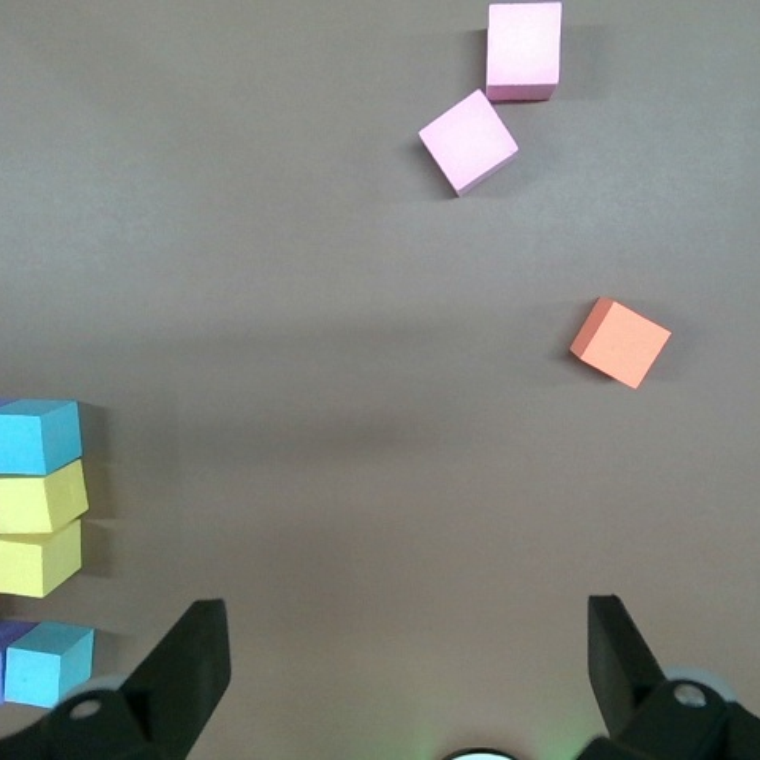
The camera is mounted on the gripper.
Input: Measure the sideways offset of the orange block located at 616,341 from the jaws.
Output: Right: 0.161 m
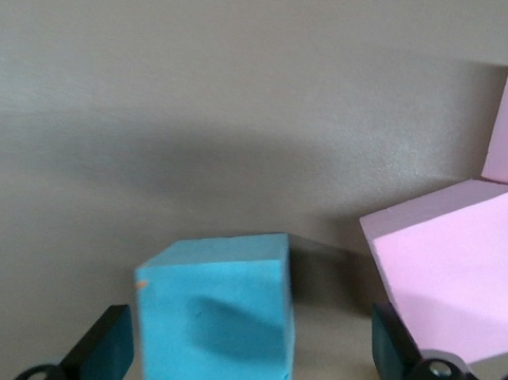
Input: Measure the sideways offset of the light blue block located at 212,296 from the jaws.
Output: Left: 0.016 m
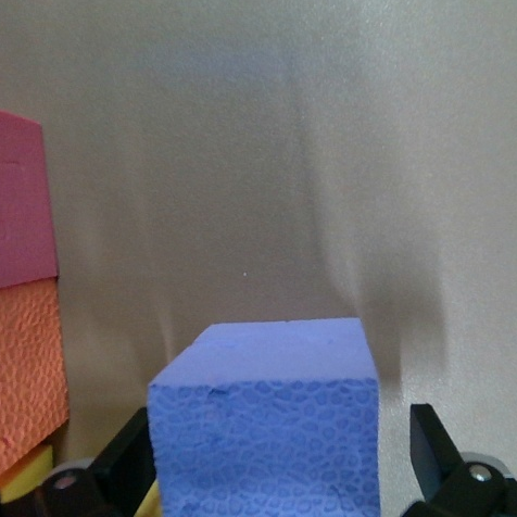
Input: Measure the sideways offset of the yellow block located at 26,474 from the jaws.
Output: Left: 0.096 m
